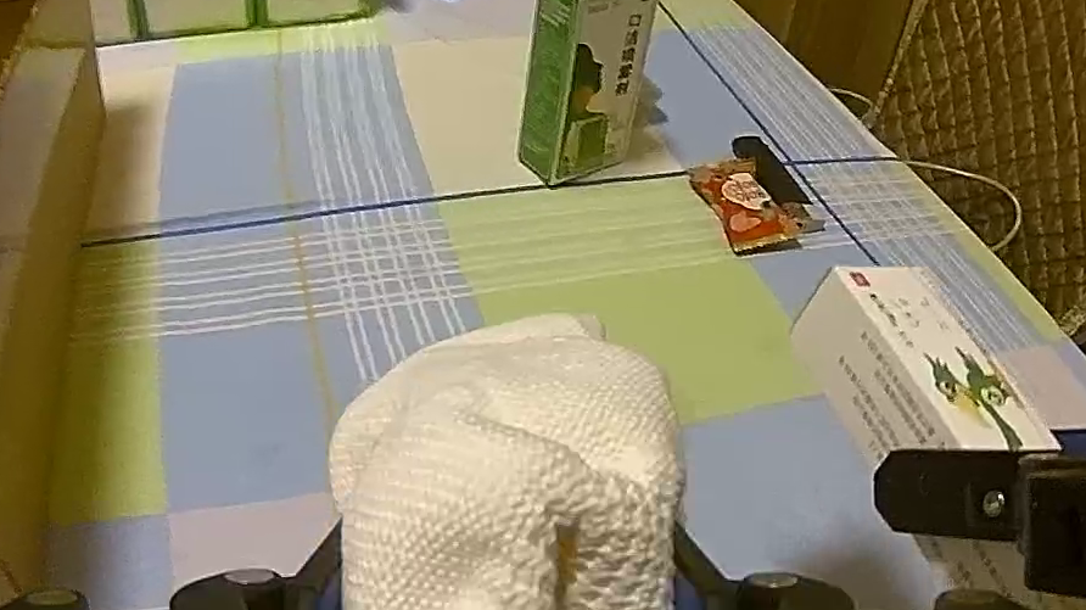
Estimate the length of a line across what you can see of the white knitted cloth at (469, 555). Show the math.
Real size ≈ 4.4 cm
Endpoints: (343, 566), (671, 538)
Apparent size = √((671 - 343)² + (566 - 538)²) = 329 px
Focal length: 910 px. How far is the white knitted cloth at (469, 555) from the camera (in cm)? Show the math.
Depth = focal length × real size / apparent size = 910 × 4.4 / 329 = 12.2 cm
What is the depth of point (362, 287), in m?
0.426
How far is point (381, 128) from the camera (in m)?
0.526
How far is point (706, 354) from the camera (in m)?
0.413
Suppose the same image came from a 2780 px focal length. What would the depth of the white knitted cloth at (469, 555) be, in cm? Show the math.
Depth = focal length × real size / apparent size = 2780 × 4.4 / 329 = 37.2 cm
